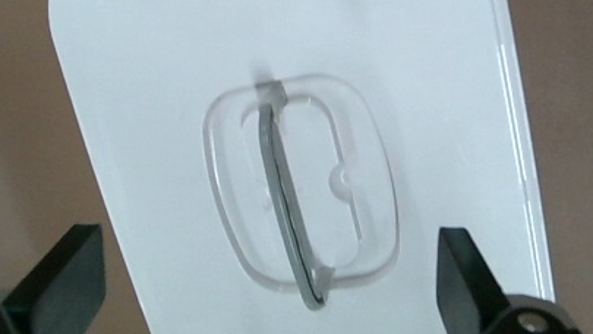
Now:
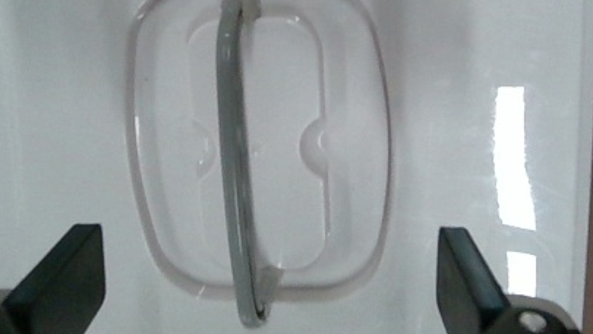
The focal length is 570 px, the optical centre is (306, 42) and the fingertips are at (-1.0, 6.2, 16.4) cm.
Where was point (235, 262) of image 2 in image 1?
[297, 268]
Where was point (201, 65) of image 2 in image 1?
[253, 139]
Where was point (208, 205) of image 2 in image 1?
[274, 231]
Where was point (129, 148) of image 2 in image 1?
[215, 199]
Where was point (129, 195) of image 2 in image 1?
[221, 230]
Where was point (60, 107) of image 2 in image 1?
[165, 179]
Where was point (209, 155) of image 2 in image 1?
[270, 198]
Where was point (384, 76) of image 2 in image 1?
[378, 131]
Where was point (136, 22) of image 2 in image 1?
[206, 118]
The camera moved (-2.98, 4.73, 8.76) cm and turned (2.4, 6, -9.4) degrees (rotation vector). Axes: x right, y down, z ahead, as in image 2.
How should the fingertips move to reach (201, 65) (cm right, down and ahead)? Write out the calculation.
Same point in image 1: (253, 139)
Lens distortion: small
With the camera's turn undone = (253, 139) rotated by (-2.4, -6, 9.4) degrees = (174, 150)
Parallax in y = 150 - 65 = 85 px
Pixels from centre = 150 - 42 = 108 px
Depth = (focal length * move down - pixels from centre * move ahead) / parallax = (570 * 4.73 - 108 * 8.76) / 85 = (2696.1 - 946.08) / 85 = 1750.02 / 85 = 20.6 cm
Right of the camera = (x - centre x) * depth / focal length = (201 - 306) * 20.6 / 570 = -3.8 cm
Down from the camera = (y - centre y) * depth / focal length = (65 - 42) * 20.6 / 570 = 0.8 cm
From the fingertips = (right, down, depth) - fingertips = (-3.8, 0.8, 20.6) - (-1.0, 6.2, 16.4) = (-2.8, -5.4, 4.2) cm
Between the fingers? no
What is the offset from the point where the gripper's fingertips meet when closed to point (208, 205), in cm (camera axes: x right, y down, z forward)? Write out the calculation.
Same point in image 1: (274, 231)
Lens distortion: small
With the camera's turn undone = (274, 231) rotated by (-2.4, -6, 9.4) degrees = (179, 248)
Parallax in y = 248 - 205 = 43 px
Pixels from centre = 248 - 42 = 206 px
Depth = (focal length * move down - pixels from centre * move ahead) / parallax = (570 * 4.73 - 206 * 8.76) / 43 = (2696.1 - 1804.56) / 43 = 891.54 / 43 = 20.7 cm
Right of the camera = (x - centre x) * depth / focal length = (208 - 306) * 20.7 / 570 = -3.6 cm
Down from the camera = (y - centre y) * depth / focal length = (205 - 42) * 20.7 / 570 = 5.9 cm
From the fingertips = (right, down, depth) - fingertips = (-3.6, 5.9, 20.7) - (-1.0, 6.2, 16.4) = (-2.6, -0.3, 4.3) cm
Between the fingers? no
